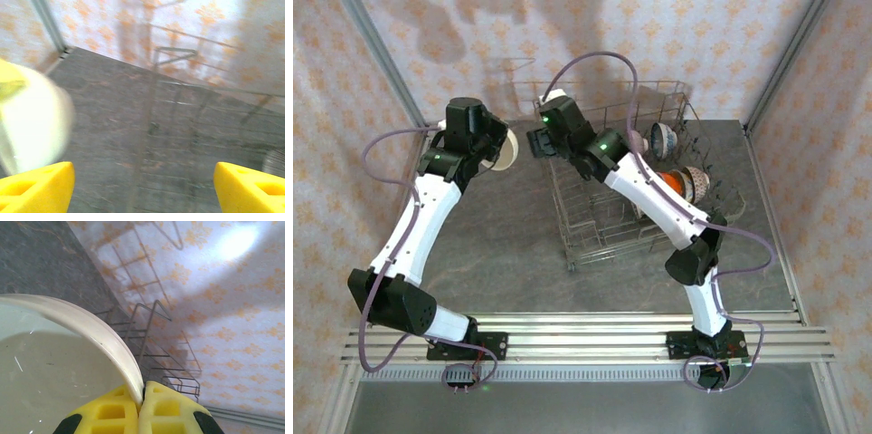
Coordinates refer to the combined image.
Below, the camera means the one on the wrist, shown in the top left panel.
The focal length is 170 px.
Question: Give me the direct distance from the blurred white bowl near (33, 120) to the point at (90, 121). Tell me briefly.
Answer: The distance from the blurred white bowl near (33, 120) to the point at (90, 121) is 36.1 cm.

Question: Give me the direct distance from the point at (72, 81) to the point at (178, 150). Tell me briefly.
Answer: The distance from the point at (72, 81) to the point at (178, 150) is 39.2 cm.

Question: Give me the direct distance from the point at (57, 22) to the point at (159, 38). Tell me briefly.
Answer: The distance from the point at (57, 22) to the point at (159, 38) is 38.0 cm.

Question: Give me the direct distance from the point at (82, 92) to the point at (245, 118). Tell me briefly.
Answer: The distance from the point at (82, 92) to the point at (245, 118) is 48.5 cm.

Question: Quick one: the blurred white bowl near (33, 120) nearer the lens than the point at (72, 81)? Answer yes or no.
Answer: yes

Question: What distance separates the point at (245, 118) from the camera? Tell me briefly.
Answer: Relative to the camera, the point at (245, 118) sits at a depth of 48.2 cm.

